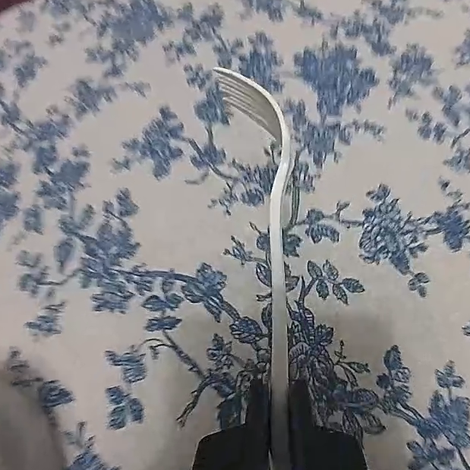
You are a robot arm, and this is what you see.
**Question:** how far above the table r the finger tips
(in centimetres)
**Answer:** around 5.3 cm

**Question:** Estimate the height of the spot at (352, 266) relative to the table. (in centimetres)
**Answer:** around 0.0 cm

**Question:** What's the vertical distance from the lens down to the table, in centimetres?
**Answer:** around 18.5 cm

